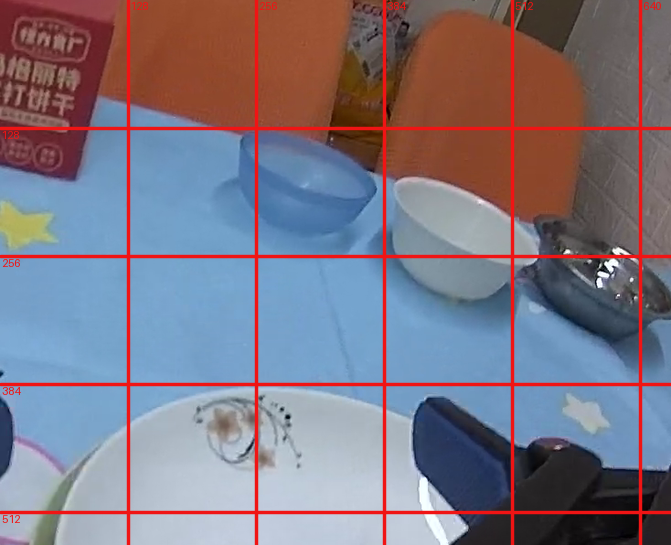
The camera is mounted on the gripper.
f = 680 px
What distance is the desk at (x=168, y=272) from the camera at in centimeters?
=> Roughly 36.8 cm
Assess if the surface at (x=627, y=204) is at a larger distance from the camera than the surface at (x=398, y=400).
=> Yep
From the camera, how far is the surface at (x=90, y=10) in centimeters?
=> Roughly 35.8 cm
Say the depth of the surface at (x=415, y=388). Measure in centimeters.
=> Roughly 36.5 cm
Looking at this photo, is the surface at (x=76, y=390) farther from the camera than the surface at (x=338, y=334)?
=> Nope
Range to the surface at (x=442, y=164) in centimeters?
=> Roughly 106.4 cm
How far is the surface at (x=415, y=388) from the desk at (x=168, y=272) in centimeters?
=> Roughly 14.9 cm
